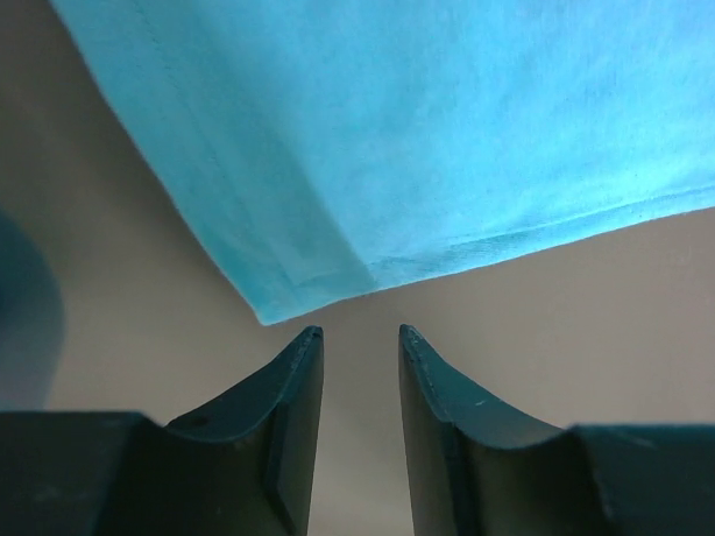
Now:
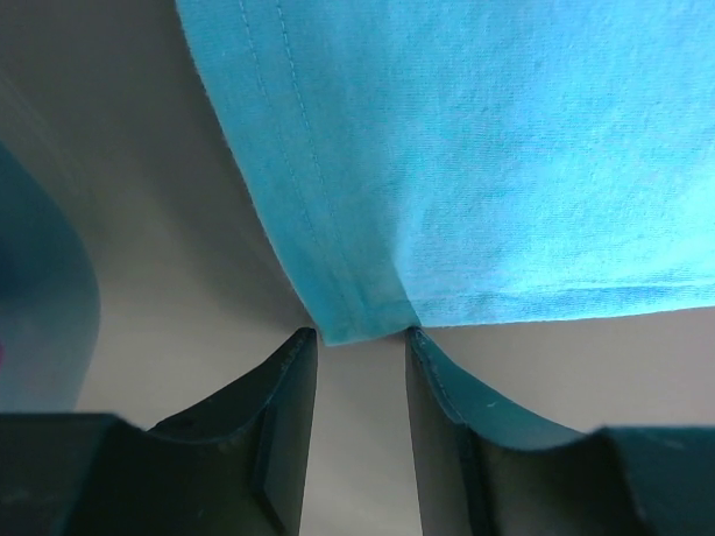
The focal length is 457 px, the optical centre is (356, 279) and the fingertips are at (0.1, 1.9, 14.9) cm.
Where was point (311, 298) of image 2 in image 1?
[242, 283]
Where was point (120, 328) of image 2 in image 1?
[85, 329]
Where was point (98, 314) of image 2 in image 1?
[65, 318]
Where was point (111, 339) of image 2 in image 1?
[79, 341]
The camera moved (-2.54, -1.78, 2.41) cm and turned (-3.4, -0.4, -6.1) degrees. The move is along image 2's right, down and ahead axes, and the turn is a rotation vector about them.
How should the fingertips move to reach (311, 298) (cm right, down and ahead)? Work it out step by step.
Match in image 1: (242, 283)
Lens distortion: small
Corrected for the turn = (242, 283) rotated by (3.4, 0.4, 6.1) degrees = (247, 244)
Disparity in x = 247 − 311 = -64 px
Pixels from centre = 247 − 356 = -109 px
Depth = (focal length × move right − pixels from centre × move ahead) ÷ disparity = (457 × (-2.54) − (-109) × 2.41) ÷ (-64) = (-1160.78 − (-262.69)) ÷ (-64) = -898.09 ÷ (-64) = 14.0 cm
Right of the camera = (x − centre x) × depth ÷ focal length = (311 − 356) × 14.0 ÷ 457 = -1.4 cm
Down from the camera = (y − centre y) × depth ÷ focal length = (298 − 279) × 14.0 ÷ 457 = 0.6 cm
Offset = (right, down, depth) − fingertips = (-1.4, 0.6, 14.0) − (0.1, 1.9, 14.9) = (-1.5, -1.3, -0.9) cm
Would closing now pinch that exact spot? maybe
